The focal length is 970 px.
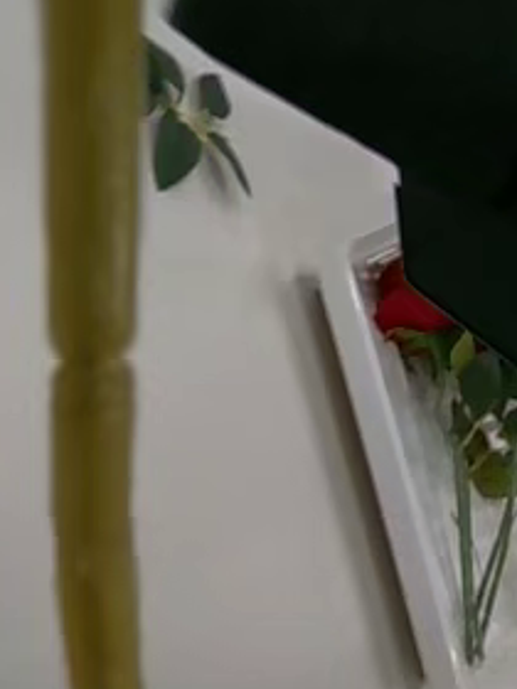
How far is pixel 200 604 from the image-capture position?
1.566 ft

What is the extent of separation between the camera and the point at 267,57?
115mm

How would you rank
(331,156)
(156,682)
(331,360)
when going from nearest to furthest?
(156,682), (331,360), (331,156)

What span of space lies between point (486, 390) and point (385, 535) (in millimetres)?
133

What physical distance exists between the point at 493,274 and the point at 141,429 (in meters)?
0.348

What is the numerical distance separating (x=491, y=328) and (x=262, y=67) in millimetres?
61

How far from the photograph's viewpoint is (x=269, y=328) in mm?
625

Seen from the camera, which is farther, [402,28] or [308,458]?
[308,458]

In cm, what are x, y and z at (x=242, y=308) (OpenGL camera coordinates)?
(-1.0, 2.0, -60.4)

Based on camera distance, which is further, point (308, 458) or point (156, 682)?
point (308, 458)

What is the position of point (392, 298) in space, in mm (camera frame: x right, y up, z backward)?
(98, 31, -737)

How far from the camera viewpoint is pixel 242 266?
2.031ft

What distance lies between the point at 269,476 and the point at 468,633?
261mm

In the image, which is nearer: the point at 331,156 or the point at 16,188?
the point at 16,188

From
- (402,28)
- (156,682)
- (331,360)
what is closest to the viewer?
(402,28)

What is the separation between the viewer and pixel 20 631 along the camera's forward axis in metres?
0.371

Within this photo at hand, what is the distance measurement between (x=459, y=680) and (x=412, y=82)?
58.2 centimetres

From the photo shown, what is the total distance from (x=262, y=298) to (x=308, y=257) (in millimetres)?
89

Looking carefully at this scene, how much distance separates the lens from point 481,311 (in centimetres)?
15.6

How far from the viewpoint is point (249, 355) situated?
23.47 inches

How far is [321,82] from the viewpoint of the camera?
0.118 metres

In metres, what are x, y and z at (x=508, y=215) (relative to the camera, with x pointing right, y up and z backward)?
(0.034, 0.017, -0.140)

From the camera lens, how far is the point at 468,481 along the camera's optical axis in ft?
2.617
